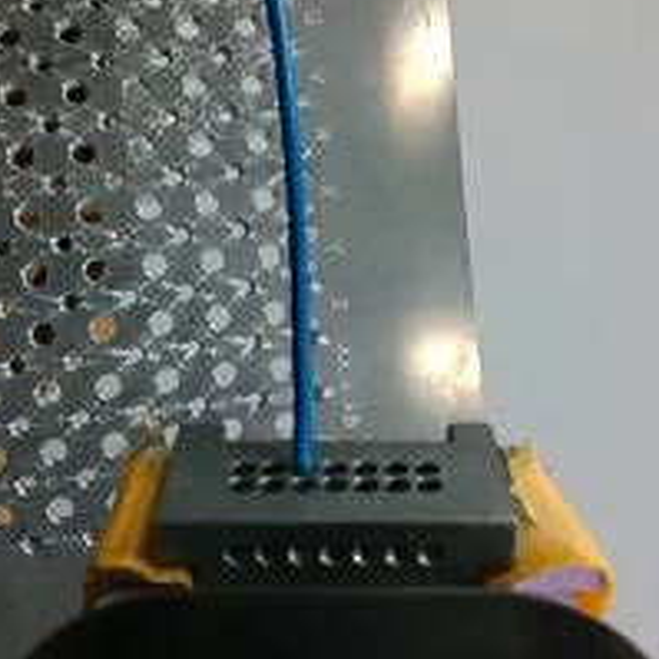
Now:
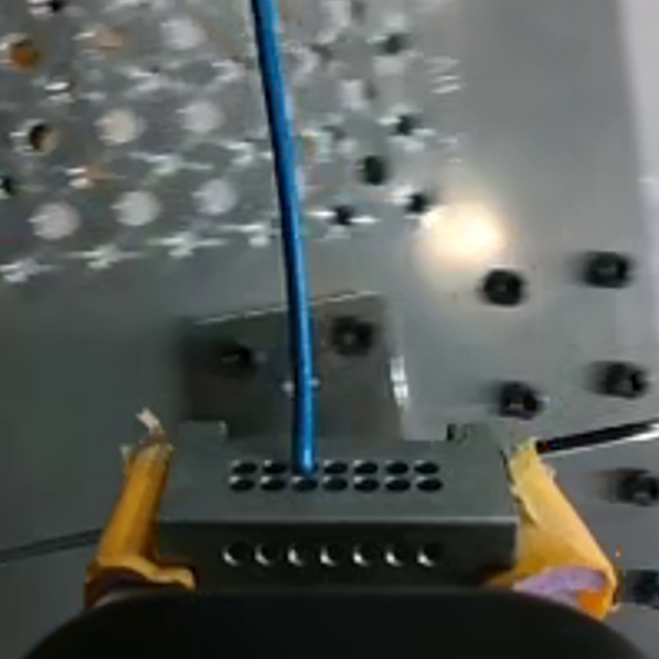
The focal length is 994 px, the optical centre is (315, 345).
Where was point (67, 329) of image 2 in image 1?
[61, 589]
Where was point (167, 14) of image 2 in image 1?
[151, 369]
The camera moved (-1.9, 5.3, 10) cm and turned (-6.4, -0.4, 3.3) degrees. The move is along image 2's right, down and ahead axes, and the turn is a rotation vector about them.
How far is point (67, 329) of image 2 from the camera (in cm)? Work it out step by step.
Same point in image 1: (61, 589)
Lens distortion: small
Without the rotation = (61, 589) rotated by (6.4, 0.4, -3.3) degrees = (85, 487)
Parallax in y = 487 - 329 = 158 px
Pixels from centre = 487 - 345 = 142 px
Depth = (focal length * move down - pixels from centre * move ahead) / parallax = (994 * 5.3 - 142 * 10) / 158 = (5268.2 - 1420) / 158 = 3848.2 / 158 = 24.4 cm
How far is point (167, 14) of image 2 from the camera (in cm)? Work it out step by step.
Same point in image 1: (151, 369)
Lens distortion: small
Without the rotation = (151, 369) rotated by (6.4, 0.4, -3.3) degrees = (156, 267)
Parallax in y = 267 - 14 = 253 px
Pixels from centre = 267 - 345 = -78 px
Depth = (focal length * move down - pixels from centre * move ahead) / parallax = (994 * 5.3 - (-78) * 10) / 253 = (5268.2 - (-780)) / 253 = 6048.2 / 253 = 23.9 cm
